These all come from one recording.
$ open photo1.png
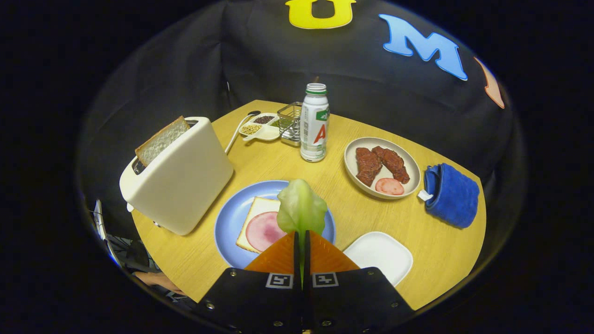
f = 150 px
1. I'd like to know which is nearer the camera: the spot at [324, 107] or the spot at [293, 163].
spot at [324, 107]
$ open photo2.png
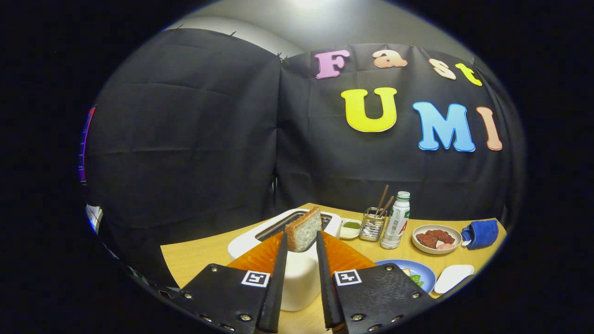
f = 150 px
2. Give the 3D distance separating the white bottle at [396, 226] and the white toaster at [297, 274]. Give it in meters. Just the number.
0.330
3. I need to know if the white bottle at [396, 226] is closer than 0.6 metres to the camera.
Yes
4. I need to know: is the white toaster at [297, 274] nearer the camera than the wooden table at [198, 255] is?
Yes
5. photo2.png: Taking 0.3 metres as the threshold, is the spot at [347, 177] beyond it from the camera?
Yes
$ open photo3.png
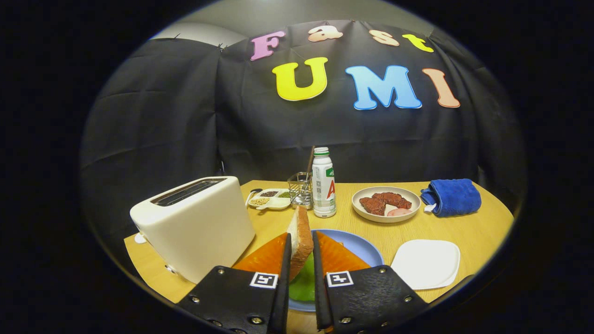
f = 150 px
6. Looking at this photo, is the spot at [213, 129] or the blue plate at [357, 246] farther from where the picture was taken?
spot at [213, 129]
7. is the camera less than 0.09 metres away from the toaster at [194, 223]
No
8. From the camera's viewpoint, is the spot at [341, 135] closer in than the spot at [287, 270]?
No
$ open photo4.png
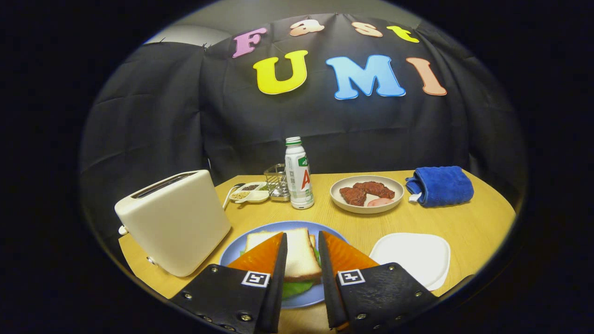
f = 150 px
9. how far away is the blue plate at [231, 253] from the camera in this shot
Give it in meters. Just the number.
0.187
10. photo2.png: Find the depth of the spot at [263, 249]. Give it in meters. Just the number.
0.101
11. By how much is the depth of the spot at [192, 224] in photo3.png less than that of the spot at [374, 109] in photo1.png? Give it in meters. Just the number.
0.331
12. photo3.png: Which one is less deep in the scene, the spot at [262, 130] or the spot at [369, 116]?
spot at [369, 116]
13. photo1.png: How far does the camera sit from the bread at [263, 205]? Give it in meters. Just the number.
0.255
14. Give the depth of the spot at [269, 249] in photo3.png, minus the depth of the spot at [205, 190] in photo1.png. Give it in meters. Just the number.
-0.143
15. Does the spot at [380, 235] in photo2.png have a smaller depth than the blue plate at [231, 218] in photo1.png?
No
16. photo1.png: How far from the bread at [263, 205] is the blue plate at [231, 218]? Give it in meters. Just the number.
0.069
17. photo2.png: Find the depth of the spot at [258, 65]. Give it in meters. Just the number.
0.791
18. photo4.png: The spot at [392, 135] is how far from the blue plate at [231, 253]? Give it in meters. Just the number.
0.717
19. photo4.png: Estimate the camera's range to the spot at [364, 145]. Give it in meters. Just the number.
0.604
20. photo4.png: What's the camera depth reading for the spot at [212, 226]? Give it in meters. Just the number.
0.228
